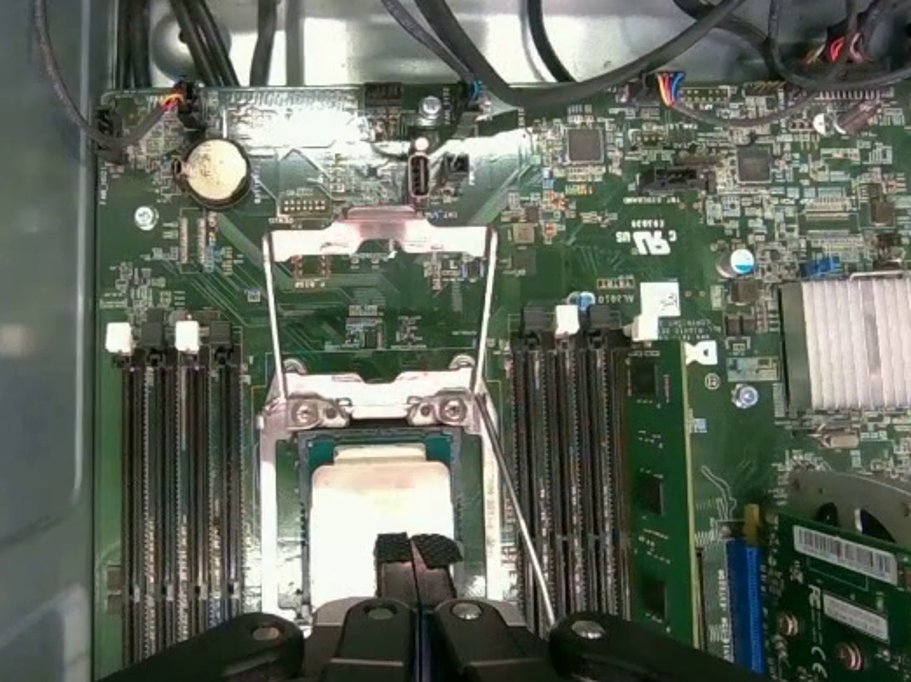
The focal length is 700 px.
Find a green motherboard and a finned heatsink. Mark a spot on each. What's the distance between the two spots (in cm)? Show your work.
Green motherboard: pixel (630, 224), depth ≈ 23.1 cm
Finned heatsink: pixel (859, 332), depth ≈ 22.0 cm
Difference across the image ≈ 7.9 cm
Depth difference = 23.1 - 22.0 = 1.1 cm
Total distance = √(difference across the image² + depth difference²) = √(7.9² + 1.1²) = 8.0 cm
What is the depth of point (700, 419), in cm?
22.5
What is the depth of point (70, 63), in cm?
21.3
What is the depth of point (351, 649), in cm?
10.2
